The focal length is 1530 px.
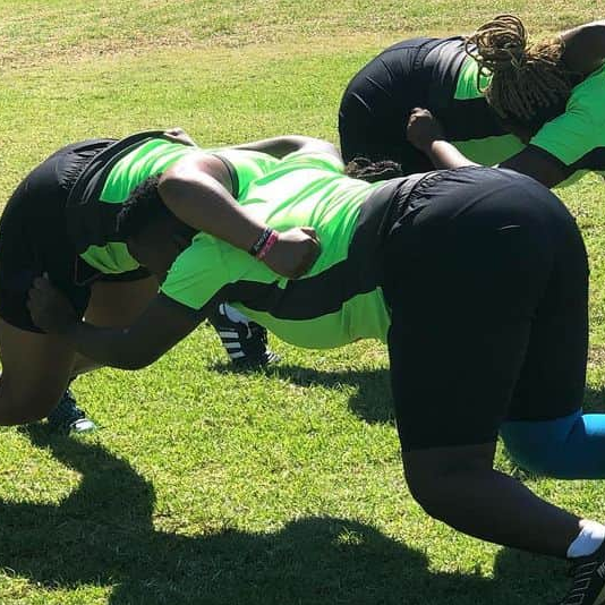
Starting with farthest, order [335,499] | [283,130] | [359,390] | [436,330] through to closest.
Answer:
[283,130]
[359,390]
[335,499]
[436,330]

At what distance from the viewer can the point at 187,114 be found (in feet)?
34.6

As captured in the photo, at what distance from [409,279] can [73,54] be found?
1048cm

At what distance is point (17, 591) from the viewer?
13.8ft

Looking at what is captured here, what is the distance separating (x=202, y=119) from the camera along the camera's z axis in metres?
10.3

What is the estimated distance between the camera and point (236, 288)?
13.6ft

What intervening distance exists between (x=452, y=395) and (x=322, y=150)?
1088 millimetres

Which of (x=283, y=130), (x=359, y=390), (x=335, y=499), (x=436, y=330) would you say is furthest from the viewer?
(x=283, y=130)

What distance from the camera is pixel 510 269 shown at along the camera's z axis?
375cm

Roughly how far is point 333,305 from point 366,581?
30.3 inches

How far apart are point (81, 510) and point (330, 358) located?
1.62 meters

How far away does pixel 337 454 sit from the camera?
5.13 metres

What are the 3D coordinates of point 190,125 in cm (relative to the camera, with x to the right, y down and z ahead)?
(-75, -118, 1017)

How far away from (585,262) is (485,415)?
0.49m

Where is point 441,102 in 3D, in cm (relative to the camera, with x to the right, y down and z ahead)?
(50, -73, 557)

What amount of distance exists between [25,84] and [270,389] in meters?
7.25

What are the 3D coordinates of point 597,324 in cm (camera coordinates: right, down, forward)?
(121, 9, 632)

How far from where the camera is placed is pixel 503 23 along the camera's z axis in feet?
17.3

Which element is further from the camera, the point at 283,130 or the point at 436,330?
the point at 283,130

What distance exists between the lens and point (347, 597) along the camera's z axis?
412cm

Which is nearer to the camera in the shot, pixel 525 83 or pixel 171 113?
pixel 525 83

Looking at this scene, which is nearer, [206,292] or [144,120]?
[206,292]

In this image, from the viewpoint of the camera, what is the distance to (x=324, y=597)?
162 inches
